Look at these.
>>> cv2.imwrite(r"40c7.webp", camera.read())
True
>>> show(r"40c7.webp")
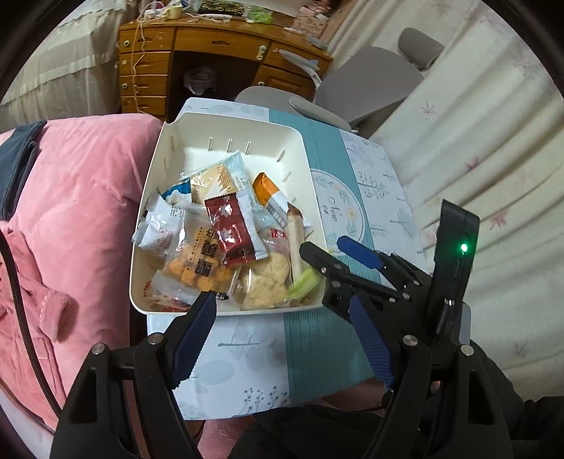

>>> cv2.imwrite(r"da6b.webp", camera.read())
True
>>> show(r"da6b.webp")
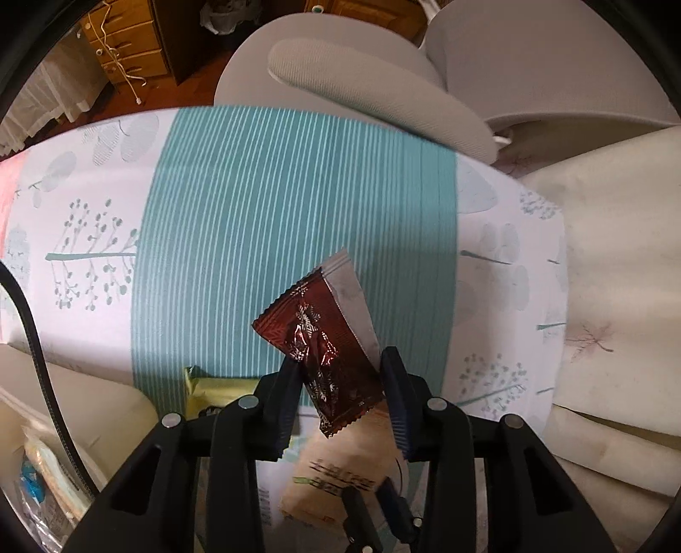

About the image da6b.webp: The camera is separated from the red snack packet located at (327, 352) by 10.7 centimeters.
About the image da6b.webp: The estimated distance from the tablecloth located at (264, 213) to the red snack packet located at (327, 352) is 9.6 centimeters.
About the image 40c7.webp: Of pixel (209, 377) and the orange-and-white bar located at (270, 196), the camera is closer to pixel (209, 377).
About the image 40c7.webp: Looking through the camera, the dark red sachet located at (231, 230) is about 23.1 centimeters away.
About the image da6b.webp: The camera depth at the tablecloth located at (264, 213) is 15.4 centimeters.
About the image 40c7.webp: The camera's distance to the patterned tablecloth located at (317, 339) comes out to 32.7 centimeters.
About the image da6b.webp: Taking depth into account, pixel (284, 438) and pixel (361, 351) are 5.1 centimeters apart.
